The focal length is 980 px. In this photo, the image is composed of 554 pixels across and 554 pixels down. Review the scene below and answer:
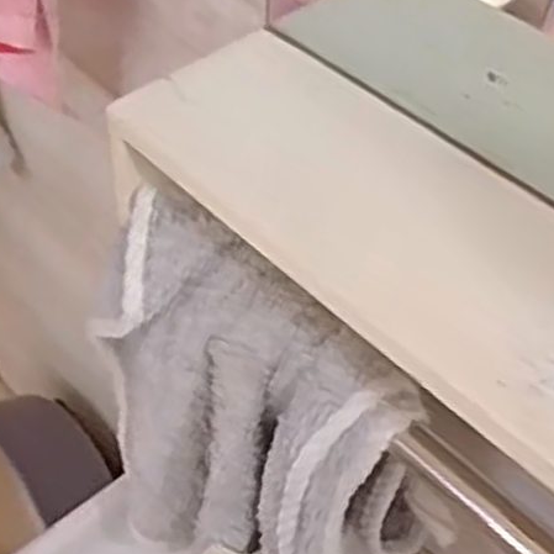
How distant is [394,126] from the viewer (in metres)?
0.409

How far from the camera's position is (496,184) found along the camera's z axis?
0.391 meters

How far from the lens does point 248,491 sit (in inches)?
18.35

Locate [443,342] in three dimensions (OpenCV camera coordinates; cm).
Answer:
(5.7, 2.2, 34.2)

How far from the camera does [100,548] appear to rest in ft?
2.156

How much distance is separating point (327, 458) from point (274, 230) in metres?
0.103

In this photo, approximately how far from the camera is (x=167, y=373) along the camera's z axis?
1.542 ft

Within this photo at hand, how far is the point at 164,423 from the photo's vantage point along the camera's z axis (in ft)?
1.631

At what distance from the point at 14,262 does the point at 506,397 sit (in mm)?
916

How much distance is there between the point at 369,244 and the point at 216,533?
19.4cm

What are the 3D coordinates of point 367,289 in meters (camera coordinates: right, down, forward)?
(0.032, 0.004, 0.359)

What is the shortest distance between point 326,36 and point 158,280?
5.33 inches

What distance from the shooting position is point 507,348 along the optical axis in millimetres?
341

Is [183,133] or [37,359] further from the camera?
[37,359]

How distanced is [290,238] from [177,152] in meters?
0.067

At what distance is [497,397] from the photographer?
0.326 m

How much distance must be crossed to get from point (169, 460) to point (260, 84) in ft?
0.678

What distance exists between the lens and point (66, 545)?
0.647m

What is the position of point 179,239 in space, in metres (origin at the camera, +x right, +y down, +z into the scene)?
(-0.045, -0.017, 0.443)
